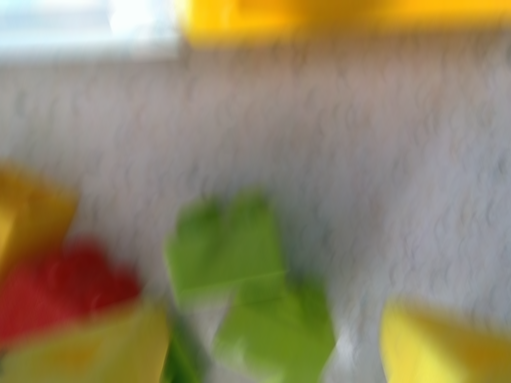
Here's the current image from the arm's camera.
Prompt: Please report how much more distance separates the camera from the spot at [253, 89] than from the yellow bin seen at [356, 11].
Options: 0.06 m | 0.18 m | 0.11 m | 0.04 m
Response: 0.04 m

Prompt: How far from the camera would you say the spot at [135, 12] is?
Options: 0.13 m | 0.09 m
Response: 0.09 m

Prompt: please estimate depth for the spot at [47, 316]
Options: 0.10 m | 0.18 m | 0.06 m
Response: 0.10 m

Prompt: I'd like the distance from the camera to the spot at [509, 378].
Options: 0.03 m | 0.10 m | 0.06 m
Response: 0.06 m

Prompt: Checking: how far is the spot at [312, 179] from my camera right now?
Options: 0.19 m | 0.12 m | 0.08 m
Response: 0.12 m

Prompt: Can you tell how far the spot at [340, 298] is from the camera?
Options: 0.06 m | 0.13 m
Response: 0.13 m

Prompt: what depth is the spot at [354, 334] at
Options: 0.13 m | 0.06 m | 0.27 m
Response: 0.13 m

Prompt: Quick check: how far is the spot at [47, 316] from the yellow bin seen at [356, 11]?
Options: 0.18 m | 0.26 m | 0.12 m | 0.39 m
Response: 0.12 m

